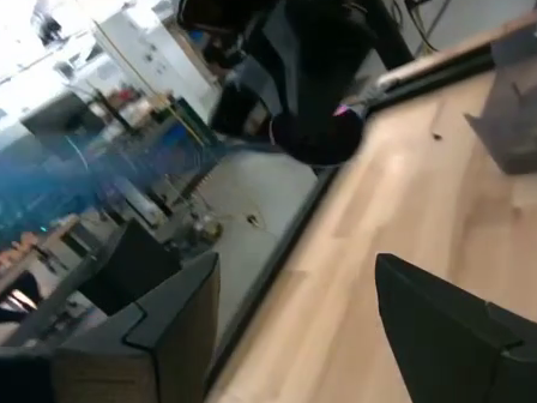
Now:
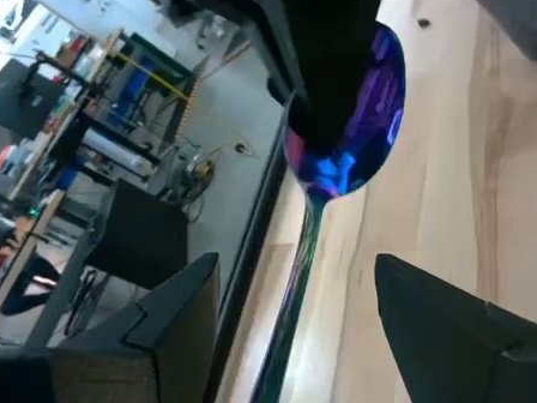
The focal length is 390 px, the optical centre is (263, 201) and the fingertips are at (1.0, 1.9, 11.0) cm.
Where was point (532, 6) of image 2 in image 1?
[509, 140]
